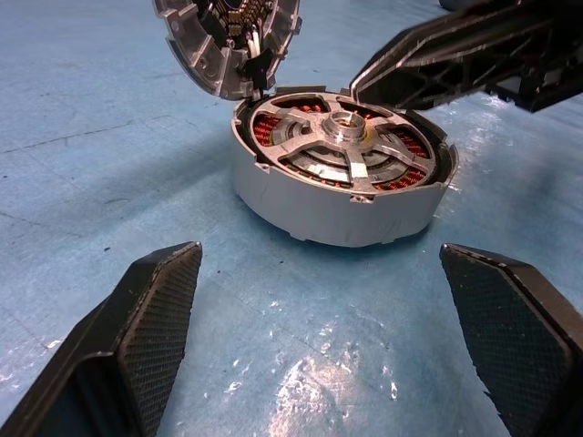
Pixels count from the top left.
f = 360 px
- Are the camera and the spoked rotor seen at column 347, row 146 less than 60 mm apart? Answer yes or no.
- No
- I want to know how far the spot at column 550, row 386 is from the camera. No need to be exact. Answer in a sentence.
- Its depth is about 60 mm.
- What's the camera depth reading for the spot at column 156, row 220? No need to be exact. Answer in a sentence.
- Its depth is about 138 mm.
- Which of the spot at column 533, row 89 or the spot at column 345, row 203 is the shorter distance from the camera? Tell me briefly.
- the spot at column 345, row 203
